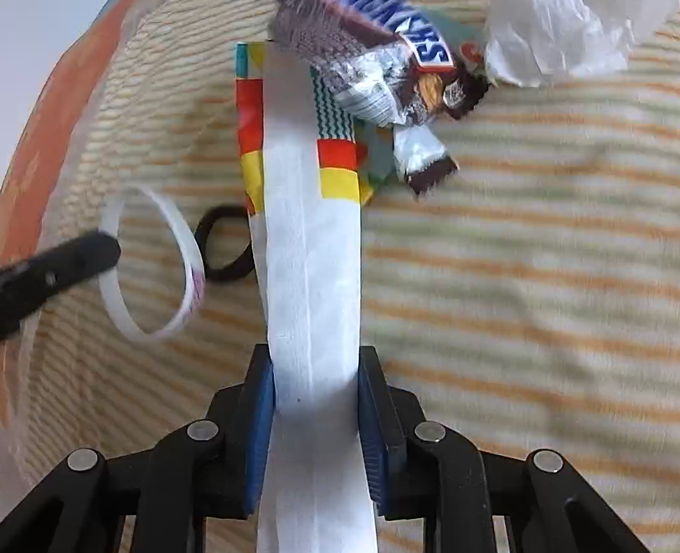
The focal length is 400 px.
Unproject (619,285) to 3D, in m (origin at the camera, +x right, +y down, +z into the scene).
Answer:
(0.083, 0.004, 0.096)

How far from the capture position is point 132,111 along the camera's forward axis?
24.5cm

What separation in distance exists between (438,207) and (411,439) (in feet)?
0.252

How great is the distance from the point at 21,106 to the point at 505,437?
3.200 ft

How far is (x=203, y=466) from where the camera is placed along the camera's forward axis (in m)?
0.070

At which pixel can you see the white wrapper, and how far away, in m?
[312, 269], 0.113 m

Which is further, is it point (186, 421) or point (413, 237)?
point (186, 421)

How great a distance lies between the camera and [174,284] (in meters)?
0.176

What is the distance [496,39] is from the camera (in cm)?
10.5

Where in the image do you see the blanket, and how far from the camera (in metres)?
(595, 255), 0.102 metres

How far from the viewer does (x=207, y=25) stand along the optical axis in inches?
8.98

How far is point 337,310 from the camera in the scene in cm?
11.1

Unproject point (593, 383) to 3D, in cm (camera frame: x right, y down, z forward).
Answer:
(7.3, 3.1, 9.4)

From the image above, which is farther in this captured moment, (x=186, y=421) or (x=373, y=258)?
(x=186, y=421)

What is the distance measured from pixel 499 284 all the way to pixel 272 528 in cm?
10.0

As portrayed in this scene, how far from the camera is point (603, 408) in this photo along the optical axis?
9.0 centimetres

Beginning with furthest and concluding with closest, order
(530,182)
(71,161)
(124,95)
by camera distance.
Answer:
(71,161) > (124,95) > (530,182)

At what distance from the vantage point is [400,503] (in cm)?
6.7

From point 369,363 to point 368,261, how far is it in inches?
1.51
